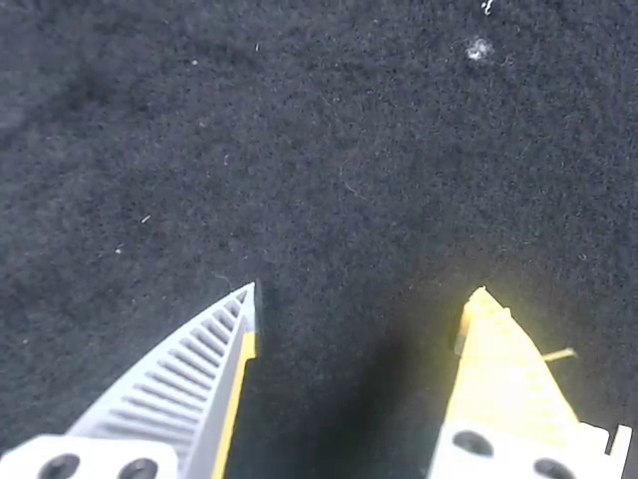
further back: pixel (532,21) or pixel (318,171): Pixel (532,21).
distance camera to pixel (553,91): 6.8 in.
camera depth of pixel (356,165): 6.0 in.
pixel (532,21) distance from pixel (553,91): 1.1 in.
